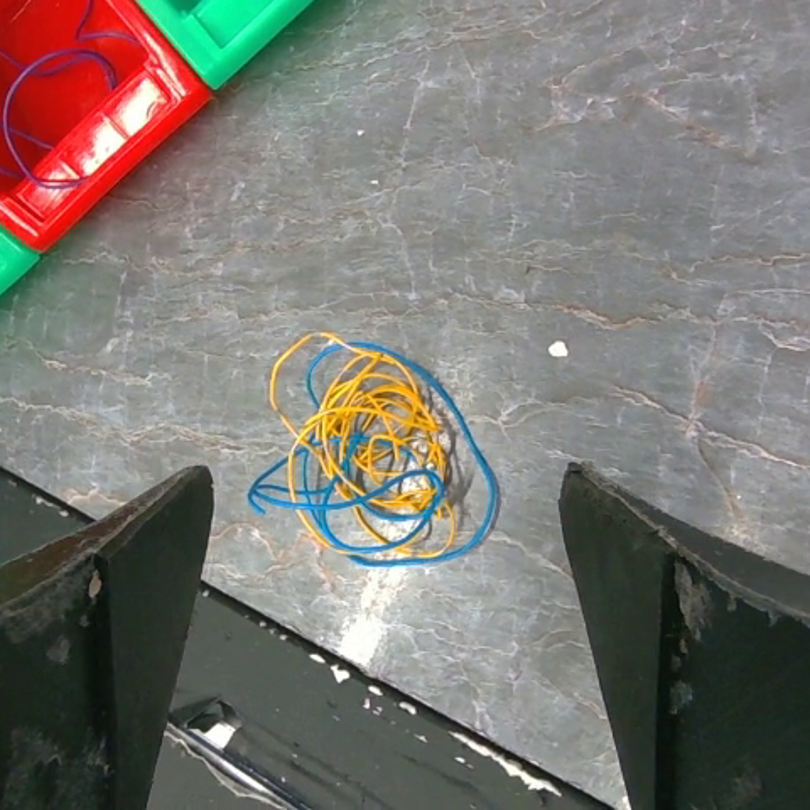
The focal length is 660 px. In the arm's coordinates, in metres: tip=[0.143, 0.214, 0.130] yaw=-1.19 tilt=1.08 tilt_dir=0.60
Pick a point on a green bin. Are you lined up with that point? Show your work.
Green bin: pixel (218, 34)
Going straight down, the gripper lands at: (502, 493)
Gap right in the image ≈ -0.105 m
Gap up in the image ≈ 0.198 m
Image right, in the arm's axes = (cos(yaw), sin(yaw)) = (cos(-1.19), sin(-1.19)) = (0.372, -0.928)
Image up, in the arm's axes = (-sin(yaw), cos(yaw)) = (0.928, 0.372)
Move = gap right × image right + gap up × image up = -0.105 × (0.372, -0.928) + 0.198 × (0.928, 0.372) = (0.145, 0.171) m
New position = tip + move = (0.143, 0.214) + (0.145, 0.171) = (0.288, 0.385) m
Length of the move = √(0.145² + 0.171²) = 0.224 m
Lined up (within 0.02 m)? 0.224 ≥ 0.02, so no
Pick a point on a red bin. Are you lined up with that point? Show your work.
Red bin: pixel (98, 139)
Going straight down, the gripper lands at: (502, 493)
Gap right in the image ≈ -0.170 m
Gap up in the image ≈ 0.164 m
Image right, in the arm's axes = (cos(yaw), sin(yaw)) = (cos(-1.19), sin(-1.19)) = (0.372, -0.928)
Image up, in the arm's axes = (-sin(yaw), cos(yaw)) = (0.928, 0.372)
Move = gap right × image right + gap up × image up = -0.170 × (0.372, -0.928) + 0.164 × (0.928, 0.372) = (0.089, 0.219) m
New position = tip + move = (0.143, 0.214) + (0.089, 0.219) = (0.232, 0.433) m
Length of the move = √(0.089² + 0.219²) = 0.236 m
Lined up (within 0.02 m)? 0.236 ≥ 0.02, so no
